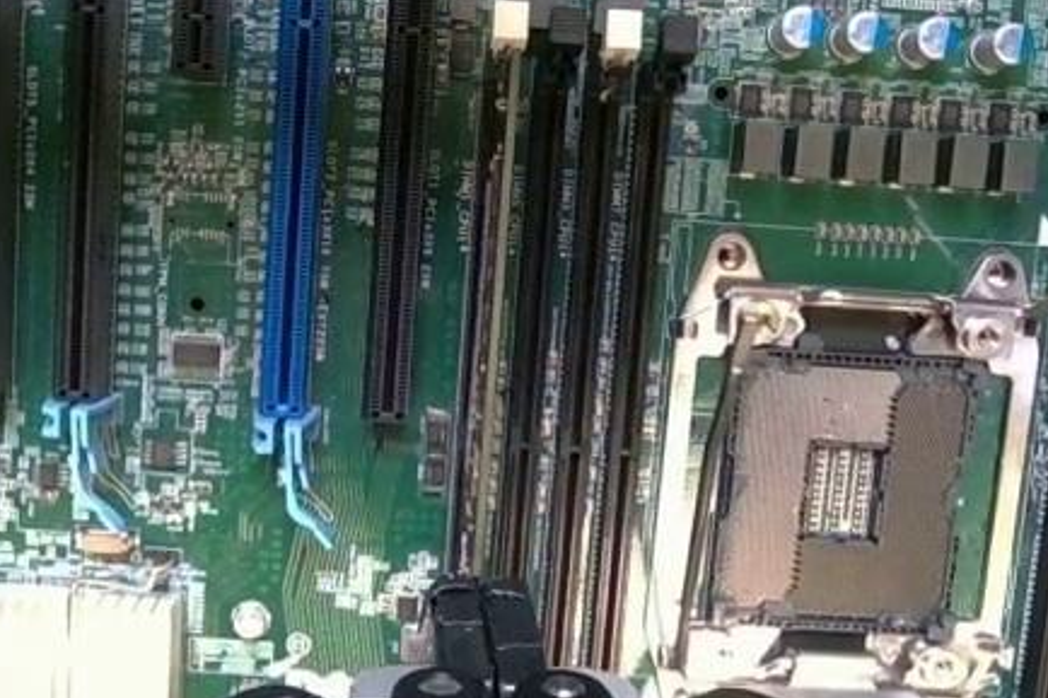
The estimated width of the square processor socket at (836, 537) is 1.9 in.
